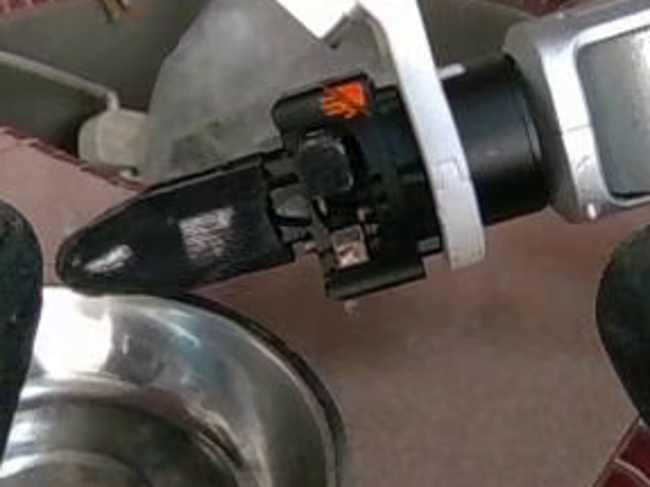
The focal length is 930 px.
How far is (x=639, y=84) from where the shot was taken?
24.1cm

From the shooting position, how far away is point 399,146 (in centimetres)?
24.8

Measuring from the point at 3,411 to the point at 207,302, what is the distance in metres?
0.18

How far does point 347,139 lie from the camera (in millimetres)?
249

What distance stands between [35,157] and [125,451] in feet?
0.63

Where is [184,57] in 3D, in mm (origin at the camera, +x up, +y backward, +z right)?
(145, -697, -111)

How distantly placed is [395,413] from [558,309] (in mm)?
84

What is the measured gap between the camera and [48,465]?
0.822ft

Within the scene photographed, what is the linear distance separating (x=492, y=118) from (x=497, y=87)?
1.0cm

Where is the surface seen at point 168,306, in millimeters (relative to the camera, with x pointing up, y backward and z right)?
(-19, -266, -47)

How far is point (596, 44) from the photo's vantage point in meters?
0.24

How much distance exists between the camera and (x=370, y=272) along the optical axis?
0.26 meters

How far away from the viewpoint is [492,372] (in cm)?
29.8

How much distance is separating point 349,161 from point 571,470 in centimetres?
10.7

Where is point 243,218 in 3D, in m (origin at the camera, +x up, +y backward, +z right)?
(0.007, -0.257, -0.024)

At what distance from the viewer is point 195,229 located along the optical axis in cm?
25.8

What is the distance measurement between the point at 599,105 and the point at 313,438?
0.12 metres

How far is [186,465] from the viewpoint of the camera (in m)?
0.25
